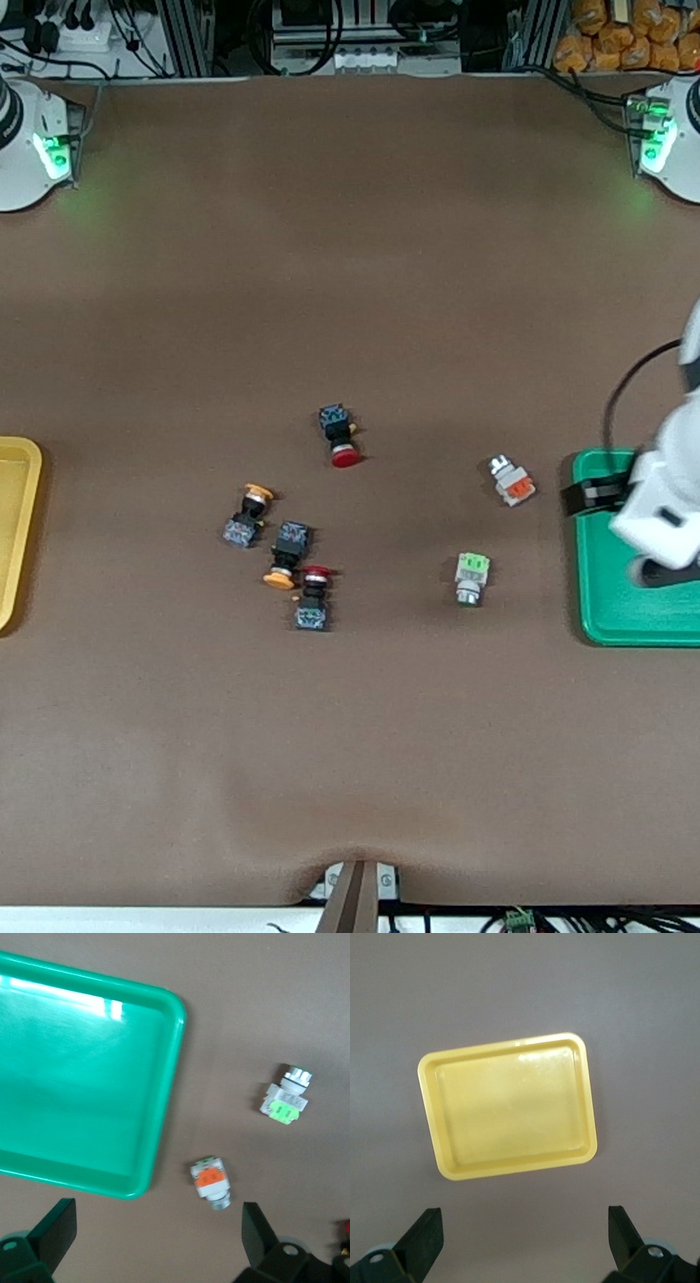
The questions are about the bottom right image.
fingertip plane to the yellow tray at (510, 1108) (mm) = 430
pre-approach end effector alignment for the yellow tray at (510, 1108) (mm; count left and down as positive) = 57, -10
